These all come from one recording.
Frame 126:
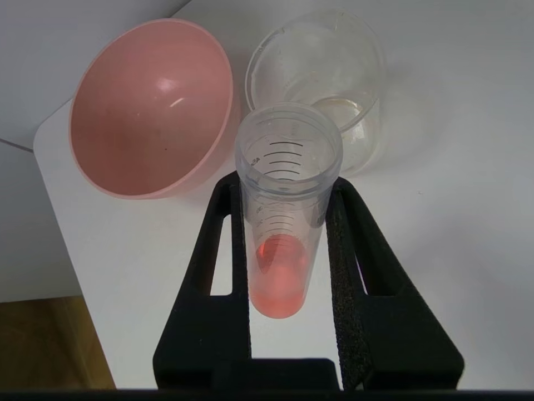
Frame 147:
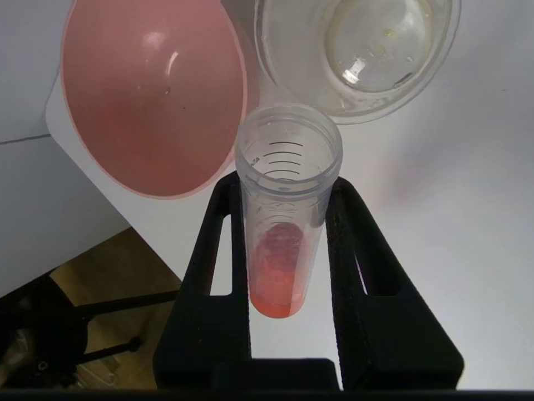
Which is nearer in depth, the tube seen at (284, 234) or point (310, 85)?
the tube seen at (284, 234)
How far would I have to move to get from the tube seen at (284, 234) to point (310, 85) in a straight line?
approximately 17.5 cm
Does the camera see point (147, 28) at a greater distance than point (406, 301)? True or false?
true
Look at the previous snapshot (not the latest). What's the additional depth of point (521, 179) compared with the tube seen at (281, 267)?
approximately 12.5 cm
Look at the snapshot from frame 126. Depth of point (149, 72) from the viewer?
approximately 32.8 cm
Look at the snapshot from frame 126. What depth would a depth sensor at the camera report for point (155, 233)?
approximately 34.2 cm
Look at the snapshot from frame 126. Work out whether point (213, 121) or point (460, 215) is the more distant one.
point (213, 121)
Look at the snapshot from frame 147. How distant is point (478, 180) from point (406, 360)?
approximately 21.3 cm
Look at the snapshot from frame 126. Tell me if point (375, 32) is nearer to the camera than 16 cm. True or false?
false
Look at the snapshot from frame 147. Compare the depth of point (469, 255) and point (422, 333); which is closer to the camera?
point (422, 333)
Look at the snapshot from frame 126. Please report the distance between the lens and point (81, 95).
approximately 30.0 cm
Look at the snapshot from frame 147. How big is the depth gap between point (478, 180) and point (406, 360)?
approximately 17.5 cm
